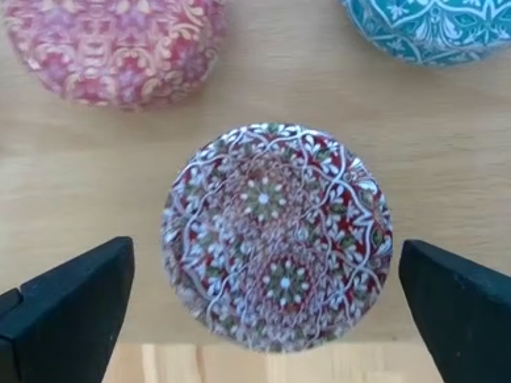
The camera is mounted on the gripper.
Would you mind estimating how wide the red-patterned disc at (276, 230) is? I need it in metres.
approximately 0.060 metres
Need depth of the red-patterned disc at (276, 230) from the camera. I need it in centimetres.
approximately 11.2 centimetres
